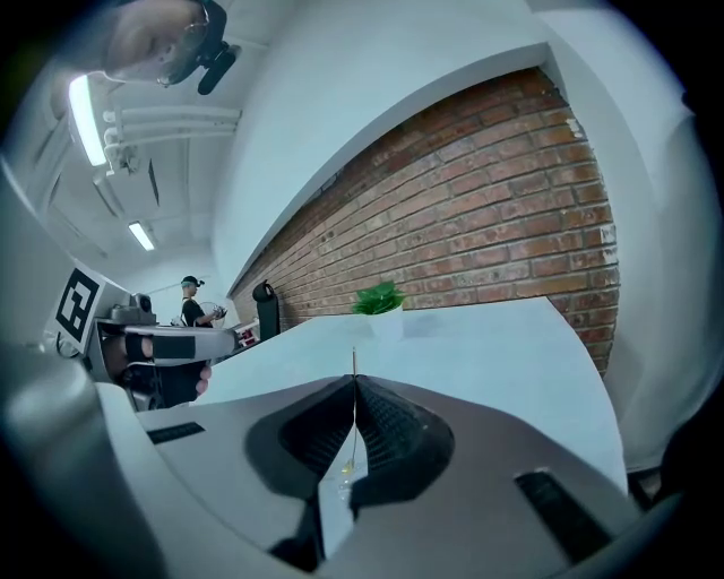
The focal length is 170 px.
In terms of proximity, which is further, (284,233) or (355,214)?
(284,233)

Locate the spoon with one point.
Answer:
(353, 363)

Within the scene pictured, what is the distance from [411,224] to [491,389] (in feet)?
1.77

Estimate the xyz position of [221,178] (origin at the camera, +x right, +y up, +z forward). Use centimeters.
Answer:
(-181.9, 149.4, 160.9)

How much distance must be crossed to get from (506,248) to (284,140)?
108.1 centimetres

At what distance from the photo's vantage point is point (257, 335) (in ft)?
6.53

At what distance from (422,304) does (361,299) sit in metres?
0.28

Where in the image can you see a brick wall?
(498, 225)

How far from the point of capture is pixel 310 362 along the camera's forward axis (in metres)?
0.50

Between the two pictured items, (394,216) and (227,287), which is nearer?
(394,216)

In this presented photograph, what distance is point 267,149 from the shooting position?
0.79 m

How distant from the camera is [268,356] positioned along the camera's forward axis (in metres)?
0.64

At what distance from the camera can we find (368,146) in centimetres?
56.3

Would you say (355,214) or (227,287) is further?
(227,287)

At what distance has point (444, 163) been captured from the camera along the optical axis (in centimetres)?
43.4

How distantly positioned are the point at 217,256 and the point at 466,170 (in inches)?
144.56

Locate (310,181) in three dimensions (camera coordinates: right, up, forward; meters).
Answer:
(-0.218, 0.482, 0.651)

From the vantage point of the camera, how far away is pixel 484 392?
201 mm

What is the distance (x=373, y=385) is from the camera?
9.7cm
